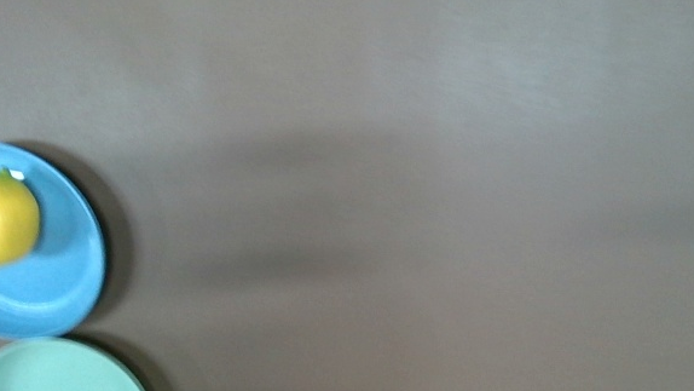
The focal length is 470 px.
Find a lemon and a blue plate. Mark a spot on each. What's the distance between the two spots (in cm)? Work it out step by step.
Lemon: at (6, 217), depth ≈ 39.8 cm
Blue plate: at (58, 277), depth ≈ 45.3 cm
Difference in the image plane ≈ 5.7 cm
Depth difference = 45.3 - 39.8 = 5.5 cm
Straight-line distance = √(difference in the image plane² + depth difference²) = √(5.7² + 5.5²) = 7.9 cm
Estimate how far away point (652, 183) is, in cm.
40.9
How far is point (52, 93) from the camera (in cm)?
42.1
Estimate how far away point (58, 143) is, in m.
0.433
